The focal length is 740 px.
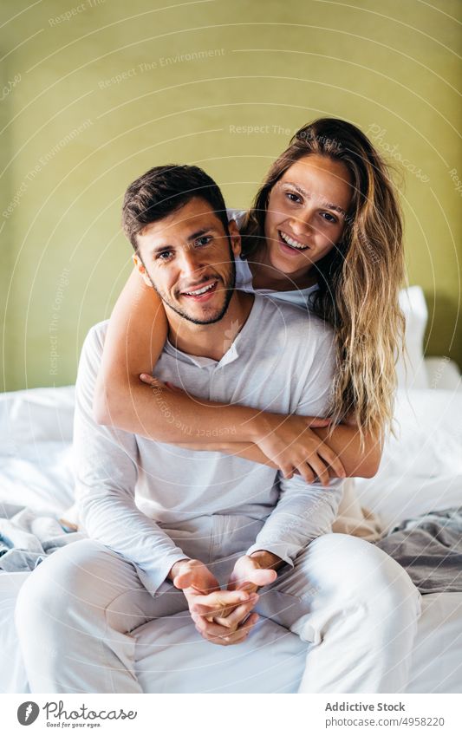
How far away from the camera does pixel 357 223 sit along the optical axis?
0.75 metres

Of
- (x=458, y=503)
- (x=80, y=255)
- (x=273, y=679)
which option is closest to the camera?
(x=273, y=679)

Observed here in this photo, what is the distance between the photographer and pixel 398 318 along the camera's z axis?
2.66 ft

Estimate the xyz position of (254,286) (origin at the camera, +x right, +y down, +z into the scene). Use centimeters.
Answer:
(3, -9, 81)

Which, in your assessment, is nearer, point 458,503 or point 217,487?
point 217,487

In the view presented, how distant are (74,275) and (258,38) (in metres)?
0.36

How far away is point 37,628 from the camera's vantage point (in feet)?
2.27

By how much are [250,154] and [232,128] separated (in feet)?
0.22

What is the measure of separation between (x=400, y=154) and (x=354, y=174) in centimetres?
28

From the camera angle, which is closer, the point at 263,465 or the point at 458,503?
the point at 263,465

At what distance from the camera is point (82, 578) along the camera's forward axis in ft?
2.40

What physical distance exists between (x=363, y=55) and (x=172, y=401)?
509 millimetres

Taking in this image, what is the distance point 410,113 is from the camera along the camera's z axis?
98cm

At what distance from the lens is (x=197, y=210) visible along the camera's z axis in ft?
2.41

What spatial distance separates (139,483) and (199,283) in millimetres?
250

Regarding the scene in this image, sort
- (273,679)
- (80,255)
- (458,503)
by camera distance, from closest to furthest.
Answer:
(273,679) < (80,255) < (458,503)

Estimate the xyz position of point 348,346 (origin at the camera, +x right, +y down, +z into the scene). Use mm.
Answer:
(128, -23, 805)

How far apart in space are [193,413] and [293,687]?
30 cm

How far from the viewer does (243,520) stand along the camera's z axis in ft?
2.75

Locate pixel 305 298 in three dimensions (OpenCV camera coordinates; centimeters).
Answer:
(8, -8, 82)

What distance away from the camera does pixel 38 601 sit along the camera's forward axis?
27.5 inches

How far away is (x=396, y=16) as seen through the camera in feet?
2.90

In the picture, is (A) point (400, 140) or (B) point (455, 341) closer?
(A) point (400, 140)
